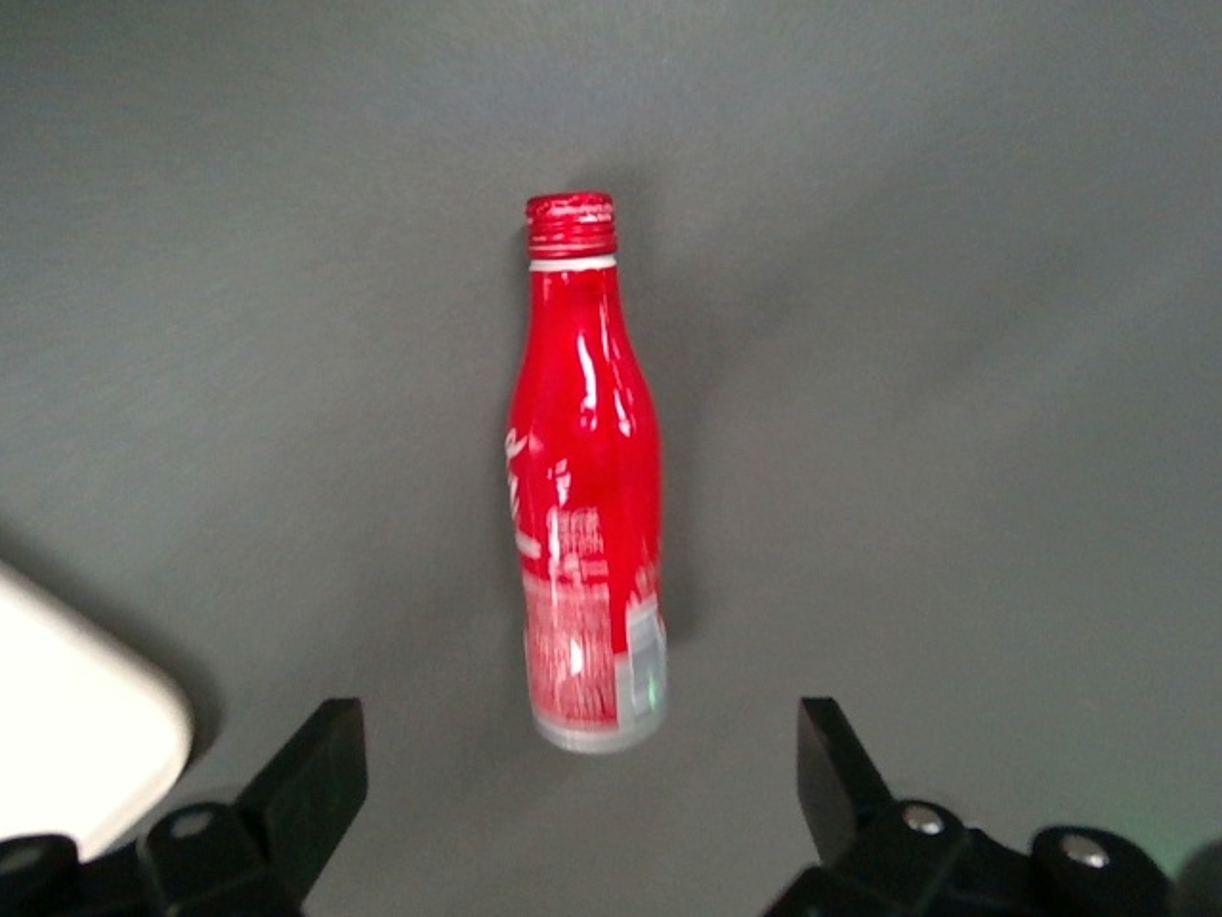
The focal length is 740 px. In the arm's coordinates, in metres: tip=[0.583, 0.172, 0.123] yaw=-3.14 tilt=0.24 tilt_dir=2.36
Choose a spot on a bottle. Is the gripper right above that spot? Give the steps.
Bottle: pixel (583, 537)
Where the gripper would land: (544, 556)
Gap right in the picture ~ 0.012 m
Gap up in the picture ~ 0.007 m
Picture right, in the arm's axes = (cos(yaw), sin(yaw)) = (cos(-3.14), sin(-3.14)) = (-1.000, -0.002)
Picture up, in the arm's axes = (-sin(yaw), cos(yaw)) = (0.002, -1.000)
Move = gap right * picture right + gap up * picture up = 0.012 * (-1.000, -0.002) + 0.007 * (0.002, -1.000) = (-0.012, -0.007) m
New position = tip + move = (0.583, 0.172) + (-0.012, -0.007) = (0.571, 0.165) m
Distance to move = sqrt((-0.012)**2 + (-0.007)**2) = 0.014 m
Lined up (within 0.02 m)? 0.014 < 0.02, so yes
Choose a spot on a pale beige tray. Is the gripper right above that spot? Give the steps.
Pale beige tray: pixel (77, 717)
Where the gripper would land: (544, 556)
Gap right in the picture ~ -0.168 m
Gap up in the picture ~ -0.065 m
Picture right, in the arm's axes = (cos(yaw), sin(yaw)) = (cos(-3.14), sin(-3.14)) = (-1.000, -0.002)
Picture up, in the arm's axes = (-sin(yaw), cos(yaw)) = (0.002, -1.000)
Move = gap right * picture right + gap up * picture up = -0.168 * (-1.000, -0.002) + (-0.065) * (0.002, -1.000) = (0.168, 0.065) m
New position = tip + move = (0.583, 0.172) + (0.168, 0.065) = (0.751, 0.237) m
Distance to move = sqrt(0.168**2 + 0.065**2) = 0.180 m
Lined up (within 0.02 m)? 0.180 >= 0.02, so no
